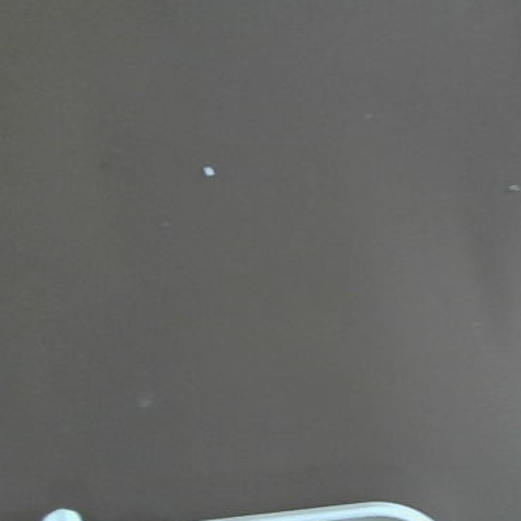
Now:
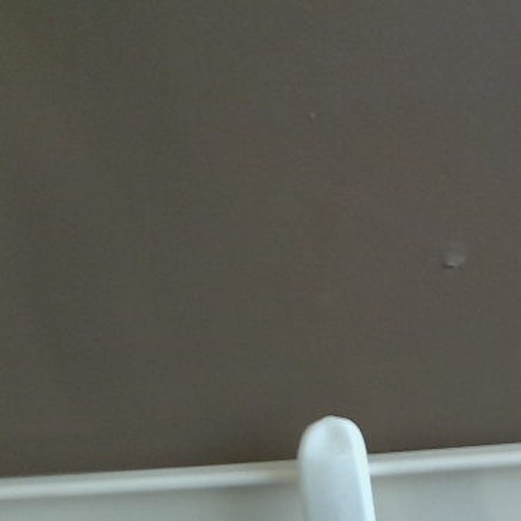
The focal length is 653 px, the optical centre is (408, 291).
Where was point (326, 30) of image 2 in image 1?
[46, 272]
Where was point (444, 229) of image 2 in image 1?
[131, 387]
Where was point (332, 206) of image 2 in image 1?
[60, 375]
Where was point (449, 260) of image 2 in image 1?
[137, 406]
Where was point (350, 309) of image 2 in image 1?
[79, 439]
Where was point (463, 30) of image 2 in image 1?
[129, 269]
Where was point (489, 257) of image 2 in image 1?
[162, 403]
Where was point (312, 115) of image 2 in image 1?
[43, 321]
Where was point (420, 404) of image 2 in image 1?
[130, 498]
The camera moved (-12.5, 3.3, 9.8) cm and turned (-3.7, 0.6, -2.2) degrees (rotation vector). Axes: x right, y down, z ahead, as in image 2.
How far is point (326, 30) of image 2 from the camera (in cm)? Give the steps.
In image 1: (46, 272)
Lens distortion: small
Corrected for the turn = (46, 272) rotated by (3.7, -0.6, 2.2) degrees = (37, 215)
Parallax in x = 37 - 326 = -289 px
Pixels from centre = 37 - 408 = -371 px
Depth = (focal length * move right - pixels from centre * move ahead) / parallax = (653 * (-12.5) - (-371) * 9.8) / (-289) = (-8162.5 - (-3635.8)) / (-289) = -4526.7 / (-289) = 15.7 cm
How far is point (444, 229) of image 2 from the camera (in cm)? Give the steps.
In image 1: (131, 387)
Lens distortion: small
Corrected for the turn = (131, 387) rotated by (3.7, -0.6, 2.2) degrees = (122, 334)
Parallax in x = 122 - 444 = -322 px
Pixels from centre = 122 - 408 = -286 px
Depth = (focal length * move right - pixels from centre * move ahead) / parallax = (653 * (-12.5) - (-286) * 9.8) / (-322) = (-8162.5 - (-2802.8)) / (-322) = -5359.7 / (-322) = 16.6 cm
